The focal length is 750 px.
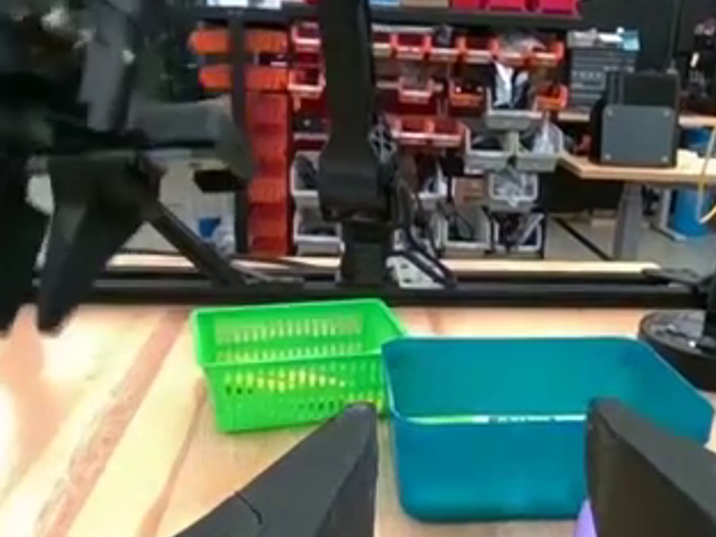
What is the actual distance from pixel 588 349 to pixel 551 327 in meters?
0.21

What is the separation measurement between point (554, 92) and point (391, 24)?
0.53 meters

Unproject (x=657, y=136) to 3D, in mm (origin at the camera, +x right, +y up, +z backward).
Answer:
(910, 399, -2227)

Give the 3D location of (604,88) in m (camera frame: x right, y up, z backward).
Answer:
(0.762, 0.554, -2.280)

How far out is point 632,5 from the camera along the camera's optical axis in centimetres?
416.1

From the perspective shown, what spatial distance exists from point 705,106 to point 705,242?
0.73 meters

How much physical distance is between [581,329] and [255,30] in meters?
2.13

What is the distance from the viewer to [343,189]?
713mm

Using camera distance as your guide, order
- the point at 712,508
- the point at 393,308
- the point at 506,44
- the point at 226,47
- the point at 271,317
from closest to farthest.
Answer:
the point at 712,508 < the point at 271,317 < the point at 393,308 < the point at 506,44 < the point at 226,47

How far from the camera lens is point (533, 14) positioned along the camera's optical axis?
7.092 feet

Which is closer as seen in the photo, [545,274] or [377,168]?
[377,168]

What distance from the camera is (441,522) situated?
1.344 ft

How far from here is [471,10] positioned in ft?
7.19

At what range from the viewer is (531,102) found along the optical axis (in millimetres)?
2214

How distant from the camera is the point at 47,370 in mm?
604

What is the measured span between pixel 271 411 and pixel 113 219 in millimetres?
206

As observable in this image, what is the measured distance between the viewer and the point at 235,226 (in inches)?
108.88

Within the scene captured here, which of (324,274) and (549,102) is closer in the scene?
(324,274)

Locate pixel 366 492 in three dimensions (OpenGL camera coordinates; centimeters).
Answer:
(0.1, -2.7, -8.9)

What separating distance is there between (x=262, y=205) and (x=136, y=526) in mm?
2313

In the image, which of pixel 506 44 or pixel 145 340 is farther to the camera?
pixel 506 44

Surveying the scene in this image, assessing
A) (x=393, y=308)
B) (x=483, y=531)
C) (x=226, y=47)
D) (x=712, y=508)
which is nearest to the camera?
(x=712, y=508)

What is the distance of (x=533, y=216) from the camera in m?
2.32
